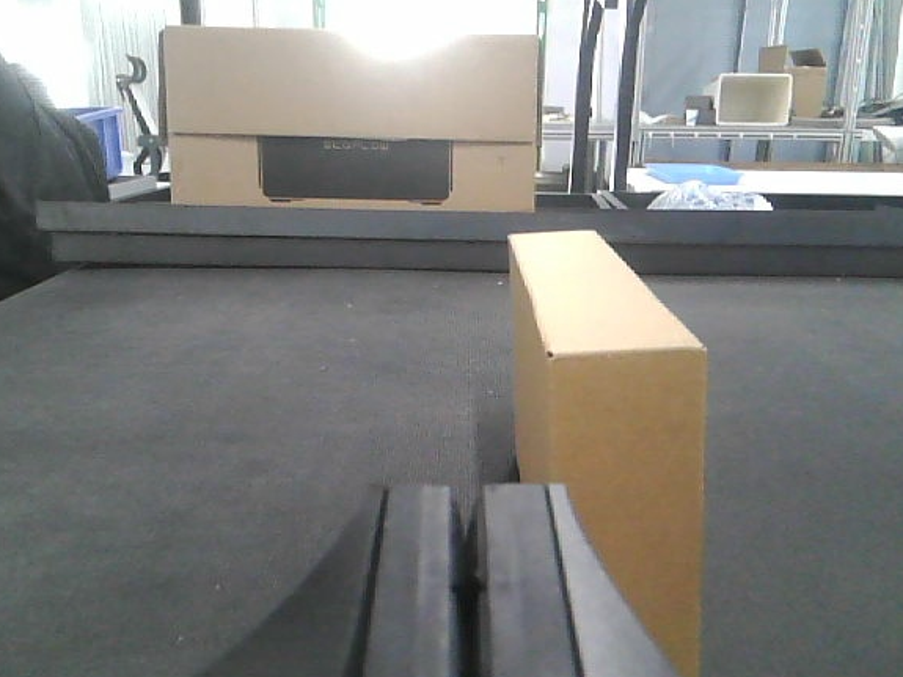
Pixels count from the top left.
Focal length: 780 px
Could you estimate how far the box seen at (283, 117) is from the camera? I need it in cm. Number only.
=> 93.9
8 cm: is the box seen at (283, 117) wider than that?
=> Yes
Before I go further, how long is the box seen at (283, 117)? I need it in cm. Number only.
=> 45.9
